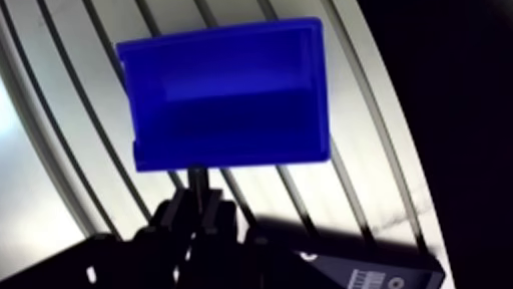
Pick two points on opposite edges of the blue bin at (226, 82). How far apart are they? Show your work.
Actual size ≈ 10.3 cm
Opposite edges: (218, 28), (231, 166)
Apparent size = √((231 - 218)² + (166 - 28)²) = 139 px
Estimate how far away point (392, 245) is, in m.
0.38
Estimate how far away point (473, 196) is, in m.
1.35
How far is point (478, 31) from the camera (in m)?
1.14
